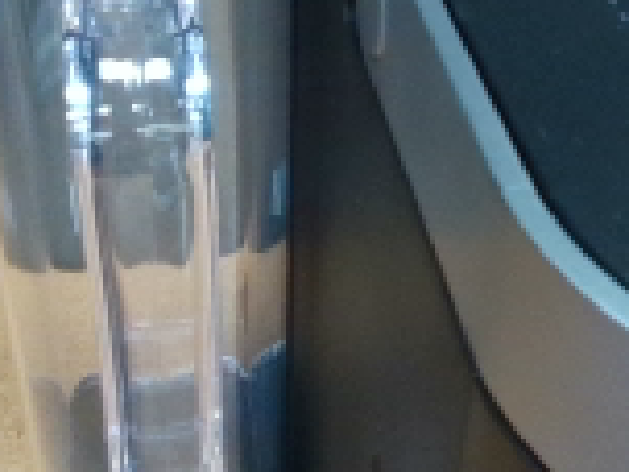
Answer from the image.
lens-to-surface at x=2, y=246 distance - 31.6 centimetres
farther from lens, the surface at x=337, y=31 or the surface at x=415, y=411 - The surface at x=337, y=31
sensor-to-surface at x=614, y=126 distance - 17.8 centimetres
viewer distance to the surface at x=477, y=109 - 18.2 centimetres
